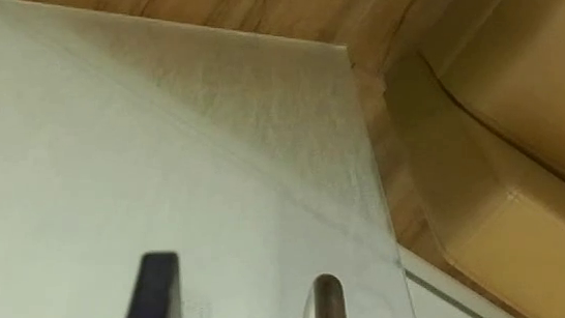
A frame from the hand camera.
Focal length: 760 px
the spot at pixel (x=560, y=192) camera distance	85.1cm
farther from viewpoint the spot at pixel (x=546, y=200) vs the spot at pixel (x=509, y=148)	The spot at pixel (x=509, y=148)
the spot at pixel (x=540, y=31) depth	89.3cm
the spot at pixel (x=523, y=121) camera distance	91.9cm
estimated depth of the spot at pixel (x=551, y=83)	90.3cm
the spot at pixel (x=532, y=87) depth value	90.4cm
